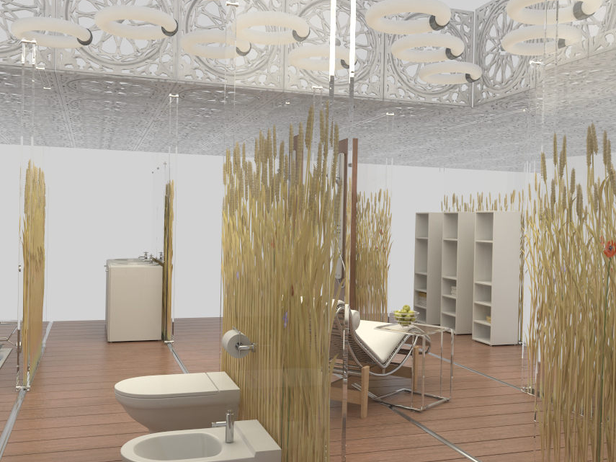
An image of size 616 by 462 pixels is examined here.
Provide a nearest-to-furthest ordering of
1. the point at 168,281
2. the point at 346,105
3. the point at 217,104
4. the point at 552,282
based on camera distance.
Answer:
the point at 346,105 → the point at 552,282 → the point at 168,281 → the point at 217,104

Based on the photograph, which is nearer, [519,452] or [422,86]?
[519,452]

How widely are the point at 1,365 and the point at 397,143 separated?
7.94m

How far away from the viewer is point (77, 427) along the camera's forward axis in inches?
155

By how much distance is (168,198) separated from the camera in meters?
6.60

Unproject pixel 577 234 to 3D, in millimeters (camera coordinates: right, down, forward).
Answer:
(1162, 16, 2770)

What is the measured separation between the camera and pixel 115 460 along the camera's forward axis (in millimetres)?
3404

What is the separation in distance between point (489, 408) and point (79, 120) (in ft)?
24.8

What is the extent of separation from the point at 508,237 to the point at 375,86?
2367 mm

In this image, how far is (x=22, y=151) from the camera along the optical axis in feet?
15.3

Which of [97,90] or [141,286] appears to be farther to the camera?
[97,90]

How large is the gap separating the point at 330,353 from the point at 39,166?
12.9 ft

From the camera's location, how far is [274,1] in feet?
9.13

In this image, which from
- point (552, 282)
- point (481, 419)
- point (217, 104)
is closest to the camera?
point (552, 282)

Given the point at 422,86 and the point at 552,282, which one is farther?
the point at 422,86

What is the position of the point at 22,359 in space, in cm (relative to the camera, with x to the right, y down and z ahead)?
(-221, 99, 491)

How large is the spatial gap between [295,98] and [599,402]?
1746 mm

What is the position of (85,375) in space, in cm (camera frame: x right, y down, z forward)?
(-184, 119, 525)

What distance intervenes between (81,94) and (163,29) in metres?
2.39

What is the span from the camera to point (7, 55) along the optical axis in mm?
6390

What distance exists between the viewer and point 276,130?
2.72 meters

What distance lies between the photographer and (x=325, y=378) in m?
2.13

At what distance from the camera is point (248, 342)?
9.96ft
